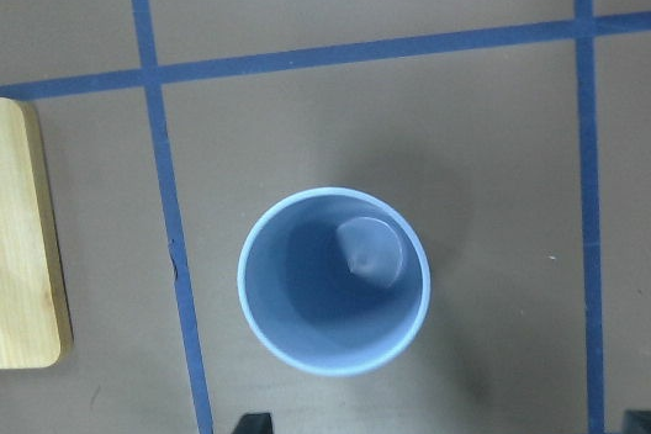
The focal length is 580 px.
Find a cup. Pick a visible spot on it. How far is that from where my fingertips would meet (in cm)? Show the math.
Where the fingertips would meet: pixel (446, 426), depth ≈ 15.9 cm
Cup: pixel (335, 270), depth ≈ 33.6 cm
Ahead = object depth - fingertip depth = 33.6 - 15.9 = 17.7 cm
Right of the fingertips ≈ -5.2 cm
Down from the fingertips ≈ -4.8 cm
Distance = √(ahead² + right² + down²) = √(17.7² + (-5.2)² + (-4.8)²) = 19.1 cm
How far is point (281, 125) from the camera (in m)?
0.323
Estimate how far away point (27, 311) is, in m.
0.342
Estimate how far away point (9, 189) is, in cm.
32.9
